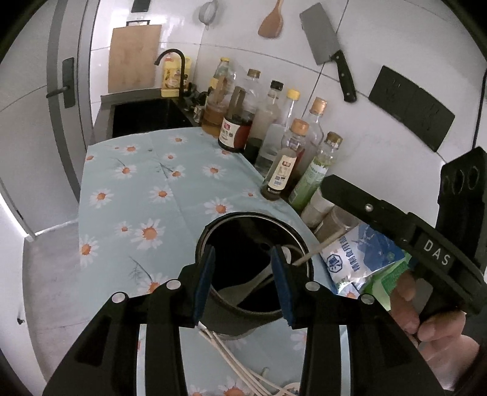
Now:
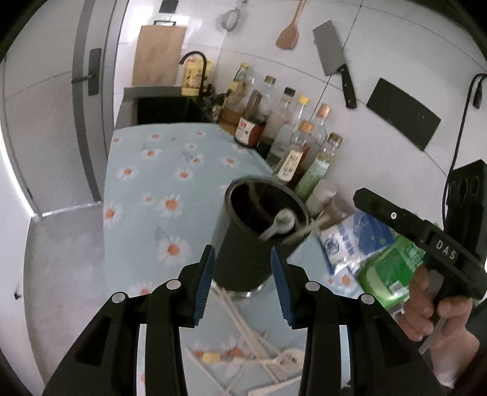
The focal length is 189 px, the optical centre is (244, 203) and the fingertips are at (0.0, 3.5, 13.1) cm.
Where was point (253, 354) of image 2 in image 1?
[253, 392]
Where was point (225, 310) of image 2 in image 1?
[218, 353]
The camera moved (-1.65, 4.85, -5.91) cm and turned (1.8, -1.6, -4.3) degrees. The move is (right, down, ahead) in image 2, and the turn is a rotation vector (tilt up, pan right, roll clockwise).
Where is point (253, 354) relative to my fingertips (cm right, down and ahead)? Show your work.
Match in image 1: (253, 392)
Lens distortion: too large to triangulate
Depth by eye ≈ 21.7 cm
Right of the camera ≈ 1.4 cm
Down from the camera ≈ 22.6 cm
Offset = (right, down, depth) - fingertips = (1.4, 22.6, 21.7) - (0.0, 3.5, 13.1) = (1.4, 19.1, 8.6) cm
Between the fingers? no
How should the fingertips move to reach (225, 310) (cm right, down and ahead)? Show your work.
Match in image 1: (218, 353)
Lens distortion: too large to triangulate
Depth by eye ≈ 26.0 cm
Right of the camera ≈ -2.9 cm
Down from the camera ≈ 16.6 cm
Offset = (right, down, depth) - fingertips = (-2.9, 16.6, 26.0) - (0.0, 3.5, 13.1) = (-2.9, 13.1, 12.9) cm
Between the fingers? no
